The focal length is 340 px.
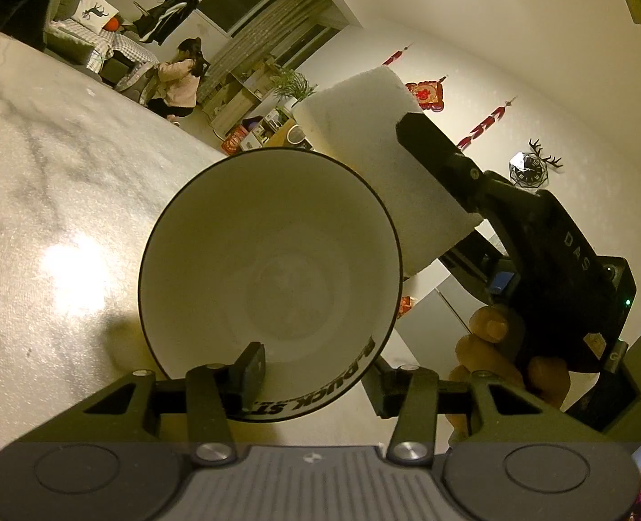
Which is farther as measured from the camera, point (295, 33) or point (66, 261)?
point (295, 33)

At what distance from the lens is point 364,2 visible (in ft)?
10.773

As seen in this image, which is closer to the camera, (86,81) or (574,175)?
(86,81)

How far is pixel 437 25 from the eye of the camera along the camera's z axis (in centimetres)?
277.0

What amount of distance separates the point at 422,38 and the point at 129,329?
3997 mm

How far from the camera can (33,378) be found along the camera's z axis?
8.2cm

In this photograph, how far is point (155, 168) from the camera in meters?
0.279

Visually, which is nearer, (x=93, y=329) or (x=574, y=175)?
(x=93, y=329)

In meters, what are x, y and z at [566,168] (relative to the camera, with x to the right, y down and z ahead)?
(1.871, -0.722, 1.984)

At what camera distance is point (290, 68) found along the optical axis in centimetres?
387.9

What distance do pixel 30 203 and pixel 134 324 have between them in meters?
0.091

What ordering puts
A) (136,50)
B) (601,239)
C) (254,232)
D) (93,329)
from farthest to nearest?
(136,50), (601,239), (254,232), (93,329)

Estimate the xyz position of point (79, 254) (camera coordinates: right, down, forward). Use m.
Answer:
(-0.125, -0.004, 0.143)

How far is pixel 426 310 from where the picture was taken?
5.977 feet

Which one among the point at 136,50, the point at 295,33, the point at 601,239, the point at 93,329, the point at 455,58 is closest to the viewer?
the point at 93,329

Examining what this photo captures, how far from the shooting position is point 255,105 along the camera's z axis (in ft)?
12.508

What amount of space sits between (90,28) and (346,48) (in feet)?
9.640

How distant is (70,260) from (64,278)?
0.52 inches

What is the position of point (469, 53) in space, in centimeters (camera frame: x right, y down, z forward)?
(150.0, -209.1, 267.4)

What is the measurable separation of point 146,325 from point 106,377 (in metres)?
0.032

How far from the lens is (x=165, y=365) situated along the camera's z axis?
132mm

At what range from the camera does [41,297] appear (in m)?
0.107

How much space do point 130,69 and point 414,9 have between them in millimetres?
2933
